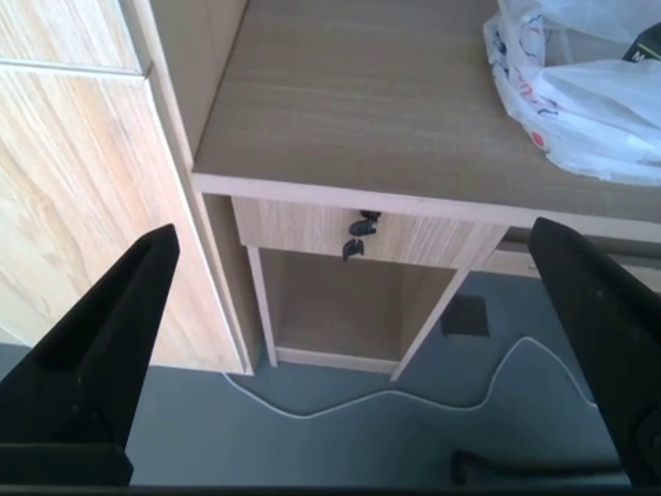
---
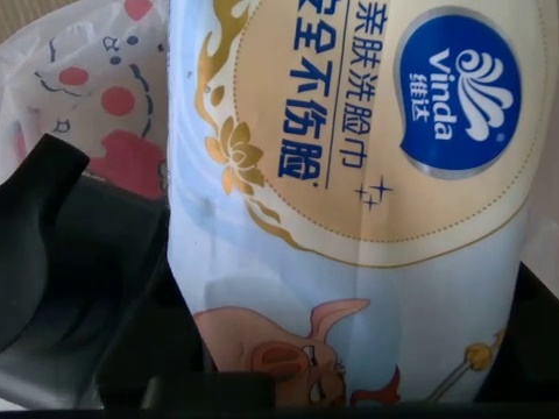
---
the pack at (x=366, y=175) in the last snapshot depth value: 2.5 inches
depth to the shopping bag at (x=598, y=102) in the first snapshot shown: 15.6 inches
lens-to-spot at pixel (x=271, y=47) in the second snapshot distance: 2.4 inches
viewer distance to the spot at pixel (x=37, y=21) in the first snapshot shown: 11.5 inches
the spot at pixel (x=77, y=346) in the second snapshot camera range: 3.8 inches
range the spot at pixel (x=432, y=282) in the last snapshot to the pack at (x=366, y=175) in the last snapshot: 0.9 inches
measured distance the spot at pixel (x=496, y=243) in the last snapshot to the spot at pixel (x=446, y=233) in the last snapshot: 0.4 inches
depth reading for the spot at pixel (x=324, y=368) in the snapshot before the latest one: 39.8 inches
